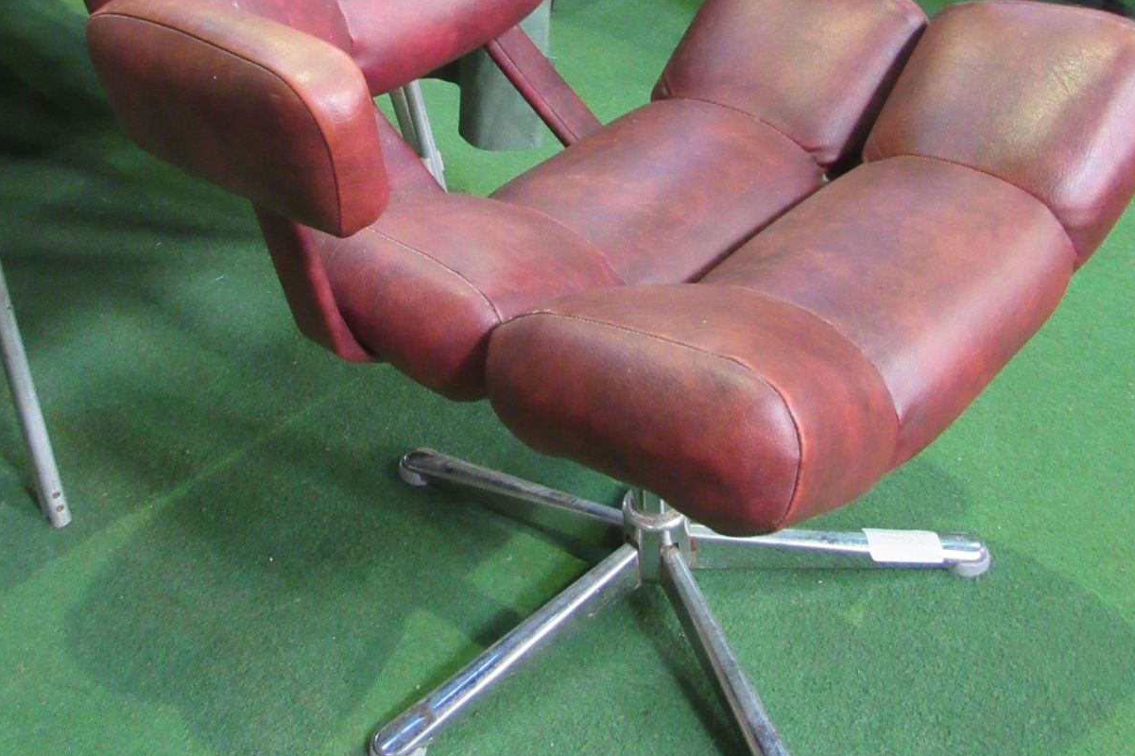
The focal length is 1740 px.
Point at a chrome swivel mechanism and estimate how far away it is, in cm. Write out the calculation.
Pixel: (662, 567)
Edge pixels: (401, 474), (978, 573)
Apparent span = √((978 − 401)² + (573 − 474)²) = 585 px
Actual span ≈ 48.6 cm
Distance = focal length × actual span ÷ apparent span = 1740 × 48.6 ÷ 585 = 144.6 cm
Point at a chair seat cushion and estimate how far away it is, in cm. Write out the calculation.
Pixel: (791, 348)
Edge pixels: (524, 440), (1069, 244)
Apparent span = √((1069 − 524)² + (440 − 244)²) = 579 px
Actual span ≈ 36.5 cm
Distance = focal length × actual span ÷ apparent span = 1740 × 36.5 ÷ 579 = 109.7 cm
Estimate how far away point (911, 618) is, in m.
1.471
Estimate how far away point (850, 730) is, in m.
1.379
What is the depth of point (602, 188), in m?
1.367
